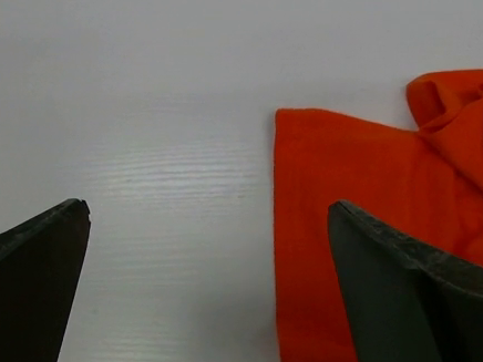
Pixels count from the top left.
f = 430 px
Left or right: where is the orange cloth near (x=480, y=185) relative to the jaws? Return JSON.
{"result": "right"}

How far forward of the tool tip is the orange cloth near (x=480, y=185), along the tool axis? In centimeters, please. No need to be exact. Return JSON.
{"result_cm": 8}

